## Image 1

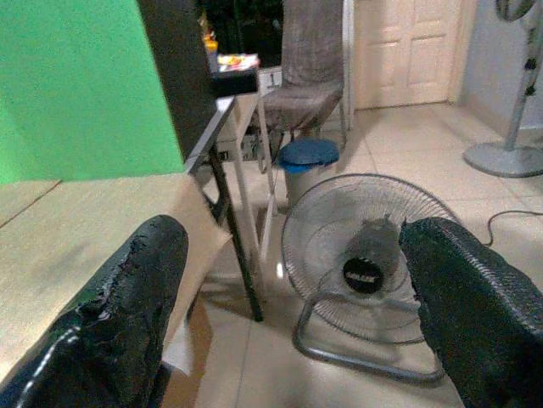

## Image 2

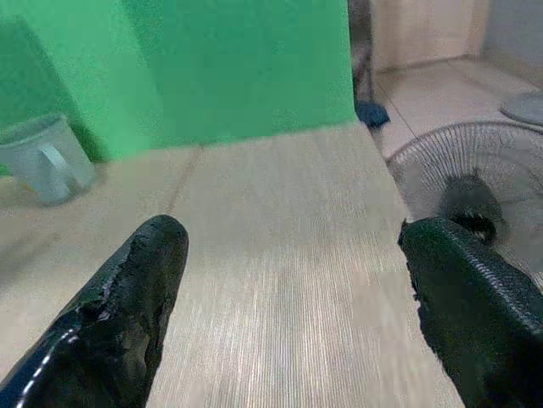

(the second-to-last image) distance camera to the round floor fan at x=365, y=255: 81.1 cm
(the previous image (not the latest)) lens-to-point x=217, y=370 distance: 94.2 cm
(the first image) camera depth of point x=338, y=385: 87.8 cm
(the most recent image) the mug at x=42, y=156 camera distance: 39.1 cm
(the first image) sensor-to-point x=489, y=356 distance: 6.7 cm
